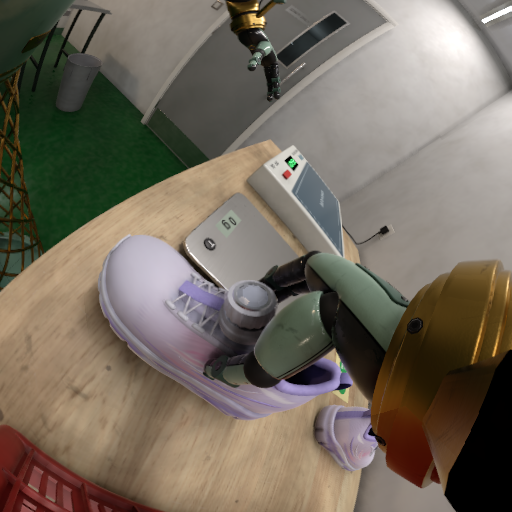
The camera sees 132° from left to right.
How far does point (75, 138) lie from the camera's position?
40.12 inches

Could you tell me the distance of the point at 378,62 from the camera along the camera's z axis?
0.952 metres

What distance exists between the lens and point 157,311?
125 millimetres

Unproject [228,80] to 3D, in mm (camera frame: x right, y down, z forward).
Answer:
(-201, -1282, 1256)

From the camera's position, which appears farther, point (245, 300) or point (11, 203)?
point (11, 203)

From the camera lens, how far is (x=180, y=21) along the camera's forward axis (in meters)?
1.046

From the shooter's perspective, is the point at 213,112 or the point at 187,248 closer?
the point at 187,248

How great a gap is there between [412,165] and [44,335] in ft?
5.740

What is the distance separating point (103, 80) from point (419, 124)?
2.961m

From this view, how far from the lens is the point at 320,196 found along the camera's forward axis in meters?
0.638

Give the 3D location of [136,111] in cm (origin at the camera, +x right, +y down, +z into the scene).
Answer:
(-115.3, -139.4, 160.0)

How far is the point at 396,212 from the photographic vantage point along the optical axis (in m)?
0.959

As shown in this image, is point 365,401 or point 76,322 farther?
point 365,401

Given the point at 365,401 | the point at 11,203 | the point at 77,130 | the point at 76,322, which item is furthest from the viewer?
the point at 77,130

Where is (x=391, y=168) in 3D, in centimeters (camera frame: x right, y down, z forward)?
(102.5, -66.2, 136.9)

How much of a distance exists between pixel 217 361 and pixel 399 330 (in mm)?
96

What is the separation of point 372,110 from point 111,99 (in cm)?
225.4

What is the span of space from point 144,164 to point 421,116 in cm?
209.4

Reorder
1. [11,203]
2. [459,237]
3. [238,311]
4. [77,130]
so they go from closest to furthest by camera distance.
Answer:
1. [238,311]
2. [11,203]
3. [459,237]
4. [77,130]

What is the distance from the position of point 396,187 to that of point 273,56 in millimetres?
1188

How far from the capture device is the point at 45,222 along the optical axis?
2.439 ft

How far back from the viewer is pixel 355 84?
3.656 feet

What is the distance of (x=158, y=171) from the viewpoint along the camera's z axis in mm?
1497
